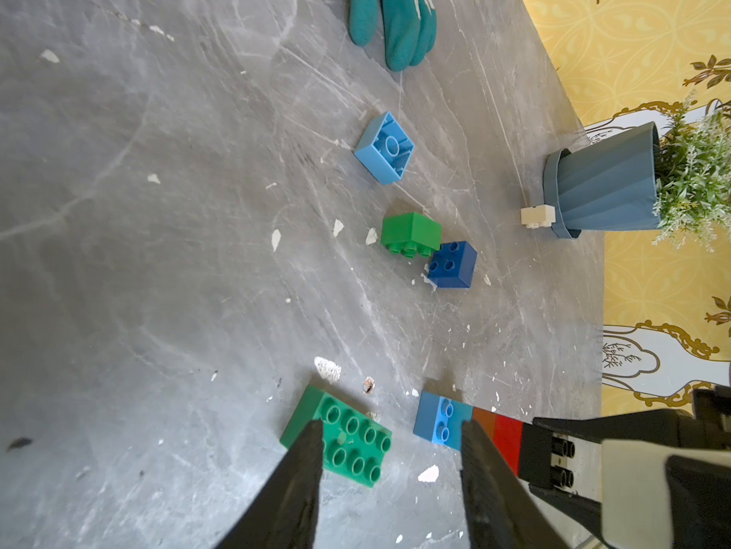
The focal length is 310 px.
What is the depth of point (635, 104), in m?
0.622
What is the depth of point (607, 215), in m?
0.433
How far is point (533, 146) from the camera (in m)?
0.453
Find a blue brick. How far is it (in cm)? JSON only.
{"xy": [383, 151], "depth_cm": 21.3}
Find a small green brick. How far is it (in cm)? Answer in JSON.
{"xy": [411, 232], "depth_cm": 21.2}
